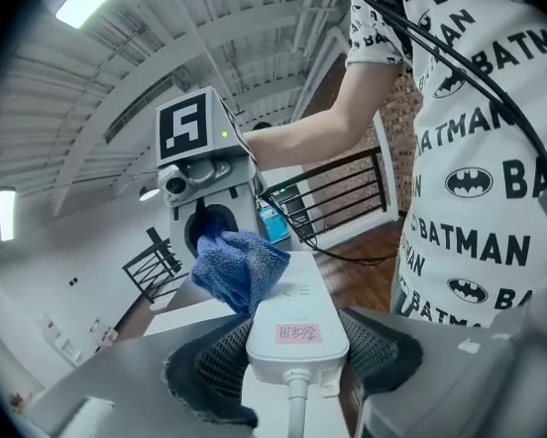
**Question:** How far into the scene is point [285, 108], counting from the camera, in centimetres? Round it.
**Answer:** 428 centimetres

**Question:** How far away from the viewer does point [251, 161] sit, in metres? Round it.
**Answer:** 0.14 metres

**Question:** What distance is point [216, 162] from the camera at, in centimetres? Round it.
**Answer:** 13 centimetres

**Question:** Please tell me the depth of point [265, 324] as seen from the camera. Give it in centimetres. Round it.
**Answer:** 8 centimetres

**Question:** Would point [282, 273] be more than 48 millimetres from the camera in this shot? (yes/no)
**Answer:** Yes

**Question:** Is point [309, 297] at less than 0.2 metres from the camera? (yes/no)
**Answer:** Yes

